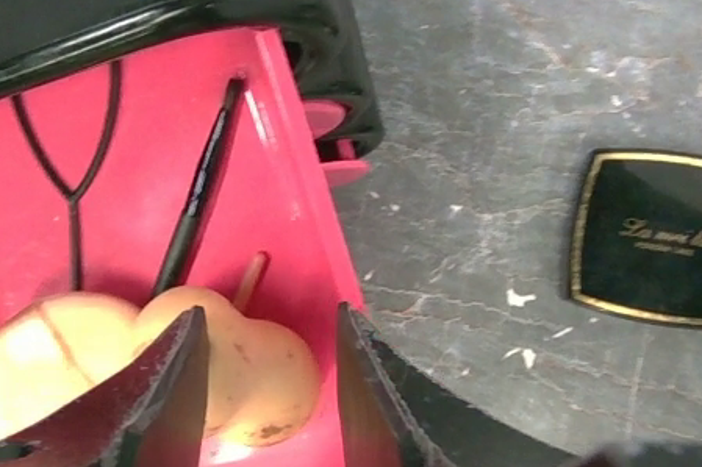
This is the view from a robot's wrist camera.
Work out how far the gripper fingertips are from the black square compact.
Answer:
approximately 18.7 cm
